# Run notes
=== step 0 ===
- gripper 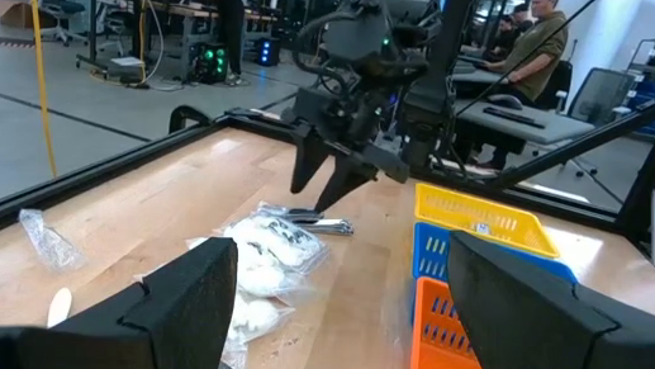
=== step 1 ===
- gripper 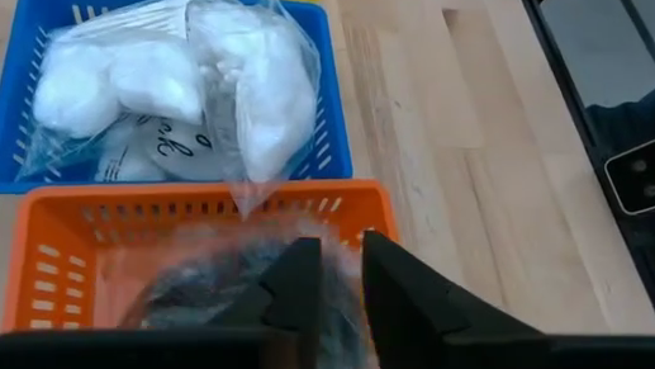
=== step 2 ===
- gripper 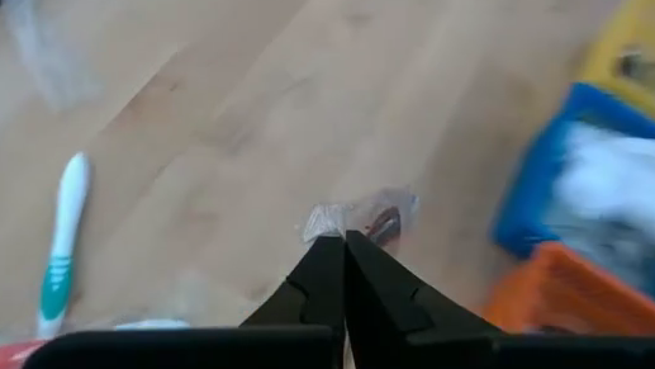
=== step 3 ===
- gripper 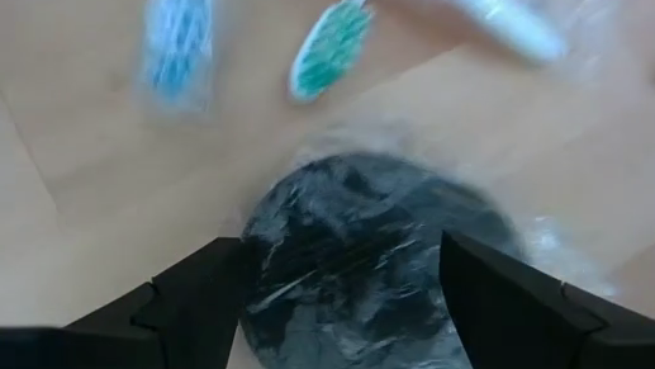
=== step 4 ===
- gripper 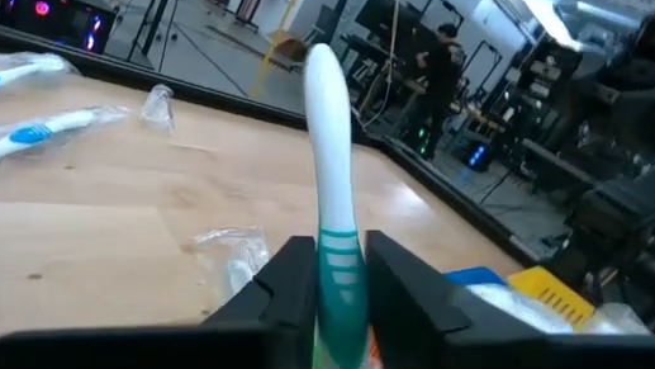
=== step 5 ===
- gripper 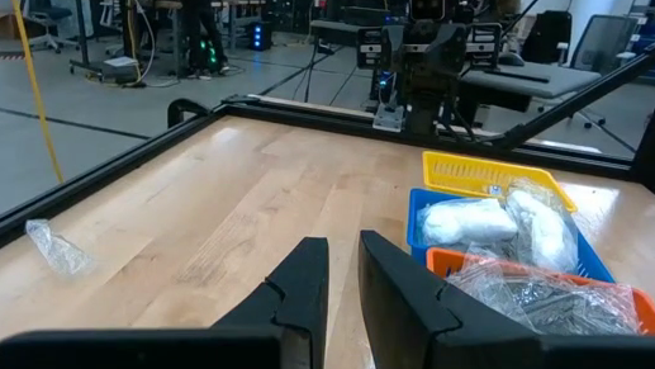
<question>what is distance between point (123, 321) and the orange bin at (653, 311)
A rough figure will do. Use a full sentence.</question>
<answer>Measured in 3D, the distance from point (123, 321) to the orange bin at (653, 311) is 15 in.</answer>
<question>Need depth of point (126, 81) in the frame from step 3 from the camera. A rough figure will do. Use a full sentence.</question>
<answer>The distance between the lens and point (126, 81) in the frame from step 3 is 5 in.</answer>
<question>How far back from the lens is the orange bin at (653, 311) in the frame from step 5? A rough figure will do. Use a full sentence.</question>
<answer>The estimated depth of the orange bin at (653, 311) in the frame from step 5 from the camera is 12 in.</answer>
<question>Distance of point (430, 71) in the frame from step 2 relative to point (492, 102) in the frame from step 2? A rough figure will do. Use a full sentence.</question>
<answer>Measured point to point, point (492, 102) in the frame from step 2 and point (430, 71) in the frame from step 2 are 2 in apart.</answer>
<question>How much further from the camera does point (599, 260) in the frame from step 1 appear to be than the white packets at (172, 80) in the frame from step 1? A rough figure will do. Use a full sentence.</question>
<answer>Seen from the camera, point (599, 260) in the frame from step 1 lies further off than the white packets at (172, 80) in the frame from step 1 by about 5 in.</answer>
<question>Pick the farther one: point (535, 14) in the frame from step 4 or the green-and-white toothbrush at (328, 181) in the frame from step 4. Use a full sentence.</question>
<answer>Of point (535, 14) in the frame from step 4 and the green-and-white toothbrush at (328, 181) in the frame from step 4, the one farther from the camera is point (535, 14) in the frame from step 4.</answer>
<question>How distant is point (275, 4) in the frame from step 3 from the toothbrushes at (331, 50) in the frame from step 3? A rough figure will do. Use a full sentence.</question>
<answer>The distance separating the toothbrushes at (331, 50) in the frame from step 3 and point (275, 4) in the frame from step 3 is roughly 1 in.</answer>
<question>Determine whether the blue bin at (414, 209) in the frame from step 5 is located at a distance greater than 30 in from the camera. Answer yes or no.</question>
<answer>No</answer>
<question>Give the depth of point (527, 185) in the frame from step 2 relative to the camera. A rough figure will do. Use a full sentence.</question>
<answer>The distance between the camera and point (527, 185) in the frame from step 2 comes out to 10 in.</answer>
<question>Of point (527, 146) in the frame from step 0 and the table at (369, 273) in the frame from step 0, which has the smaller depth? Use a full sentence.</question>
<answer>Of point (527, 146) in the frame from step 0 and the table at (369, 273) in the frame from step 0, the shallower in depth is the table at (369, 273) in the frame from step 0.</answer>
